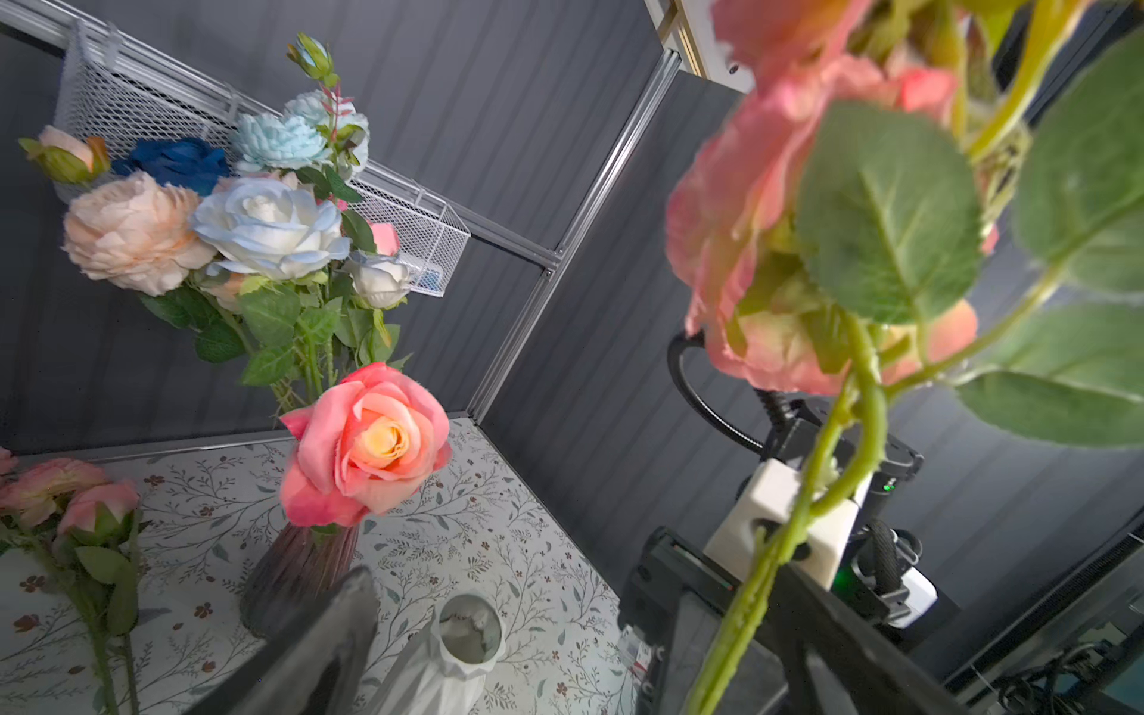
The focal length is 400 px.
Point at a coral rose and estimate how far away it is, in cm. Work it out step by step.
Pixel: (371, 433)
Opposite edges: (322, 394), (392, 507)
Span in pixels = √((392 - 322)² + (507 - 394)²) = 133 px
Real span ≈ 6.6 cm
Distance = focal length × real span / span in pixels = 400 × 6.6 / 133 = 19.8 cm
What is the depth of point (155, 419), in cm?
57.5
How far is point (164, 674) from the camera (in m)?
0.397
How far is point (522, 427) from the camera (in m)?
1.066
